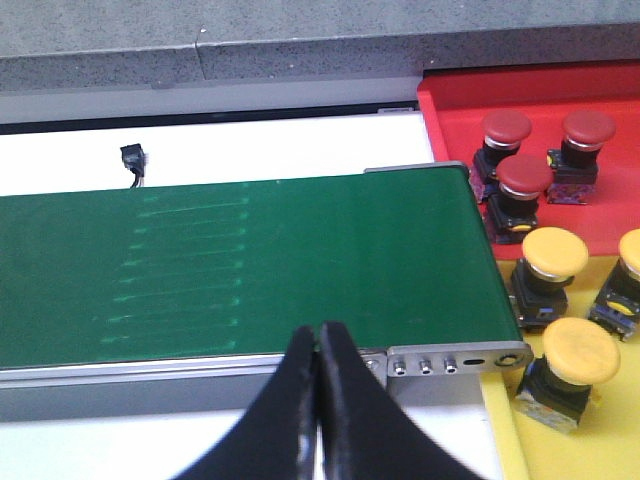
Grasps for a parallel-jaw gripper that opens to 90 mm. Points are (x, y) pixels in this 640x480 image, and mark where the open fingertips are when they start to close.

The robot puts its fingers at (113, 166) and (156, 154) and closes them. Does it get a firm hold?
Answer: Yes

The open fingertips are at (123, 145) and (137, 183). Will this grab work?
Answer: No

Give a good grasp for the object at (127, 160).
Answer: [[115, 167], [155, 157]]

